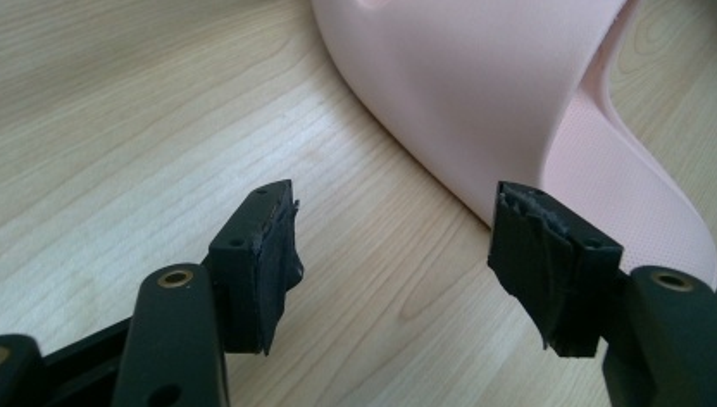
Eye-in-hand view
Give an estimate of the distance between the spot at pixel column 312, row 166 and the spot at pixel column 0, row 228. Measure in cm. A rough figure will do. Straight line: 11 cm.
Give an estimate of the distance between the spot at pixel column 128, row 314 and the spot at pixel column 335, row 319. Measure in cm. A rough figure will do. Straight line: 7 cm.
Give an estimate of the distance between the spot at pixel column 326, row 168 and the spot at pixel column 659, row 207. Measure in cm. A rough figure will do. Straight line: 16 cm.
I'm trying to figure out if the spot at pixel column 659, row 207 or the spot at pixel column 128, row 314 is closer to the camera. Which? The spot at pixel column 128, row 314 is closest.
